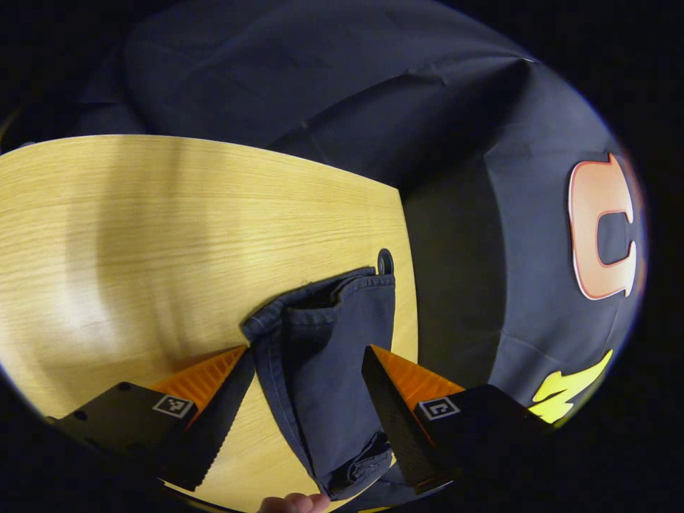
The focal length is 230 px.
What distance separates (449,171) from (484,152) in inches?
3.25

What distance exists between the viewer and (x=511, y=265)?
308mm

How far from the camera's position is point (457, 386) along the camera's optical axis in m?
0.083

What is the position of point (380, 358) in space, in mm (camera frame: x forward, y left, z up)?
(120, -24, -67)

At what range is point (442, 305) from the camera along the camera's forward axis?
416 mm

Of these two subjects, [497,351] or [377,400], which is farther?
[497,351]

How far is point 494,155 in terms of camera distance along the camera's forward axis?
0.942 feet

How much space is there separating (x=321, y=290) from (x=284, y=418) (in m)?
0.144

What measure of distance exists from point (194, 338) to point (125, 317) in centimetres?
4.8

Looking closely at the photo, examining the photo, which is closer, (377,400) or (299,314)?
(377,400)

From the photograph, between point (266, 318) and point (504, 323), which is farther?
point (504, 323)

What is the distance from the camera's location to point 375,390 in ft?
0.360

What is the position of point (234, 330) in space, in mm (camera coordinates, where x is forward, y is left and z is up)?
(137, 73, -59)

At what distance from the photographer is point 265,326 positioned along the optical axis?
0.475 ft

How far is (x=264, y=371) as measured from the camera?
143 millimetres

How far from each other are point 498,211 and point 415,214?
0.168 meters

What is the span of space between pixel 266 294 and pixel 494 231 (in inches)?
14.24

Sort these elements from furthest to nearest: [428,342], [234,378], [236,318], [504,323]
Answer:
1. [428,342]
2. [504,323]
3. [236,318]
4. [234,378]

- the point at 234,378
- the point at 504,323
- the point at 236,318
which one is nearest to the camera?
the point at 234,378

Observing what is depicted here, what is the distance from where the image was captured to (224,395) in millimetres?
76

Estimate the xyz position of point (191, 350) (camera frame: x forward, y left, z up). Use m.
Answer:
(0.108, 0.092, -0.068)

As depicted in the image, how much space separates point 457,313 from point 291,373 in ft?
1.167

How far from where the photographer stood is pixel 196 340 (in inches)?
4.43
